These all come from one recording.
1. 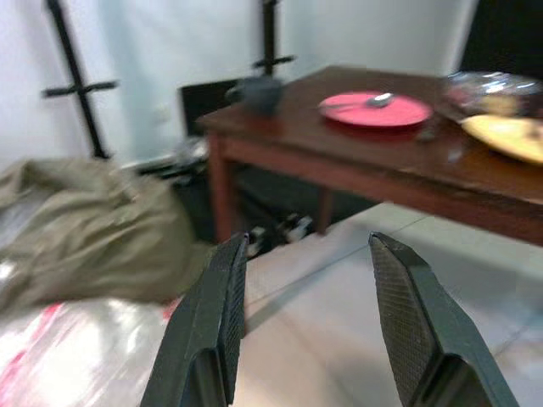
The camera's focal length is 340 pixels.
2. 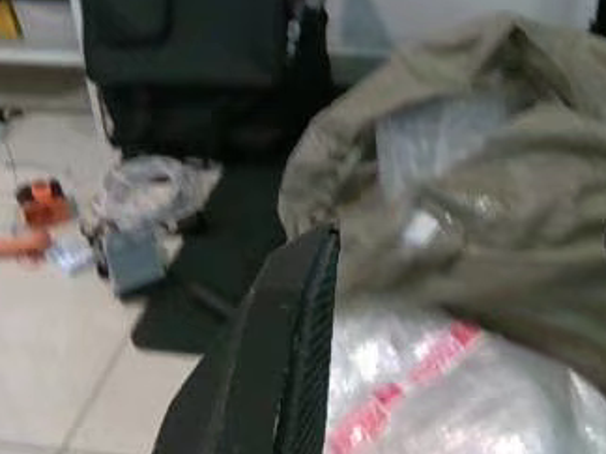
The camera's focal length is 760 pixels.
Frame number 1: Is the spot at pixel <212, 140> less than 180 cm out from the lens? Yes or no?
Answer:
Yes
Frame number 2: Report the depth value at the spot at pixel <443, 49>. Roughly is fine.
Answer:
98 cm
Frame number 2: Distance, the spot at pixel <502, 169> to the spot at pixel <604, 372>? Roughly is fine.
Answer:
26 cm
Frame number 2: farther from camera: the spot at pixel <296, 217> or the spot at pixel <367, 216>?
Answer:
The spot at pixel <296, 217>
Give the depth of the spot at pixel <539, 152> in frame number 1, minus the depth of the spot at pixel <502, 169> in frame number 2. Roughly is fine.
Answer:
-30 cm
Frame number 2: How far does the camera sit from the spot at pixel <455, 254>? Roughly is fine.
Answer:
82 cm
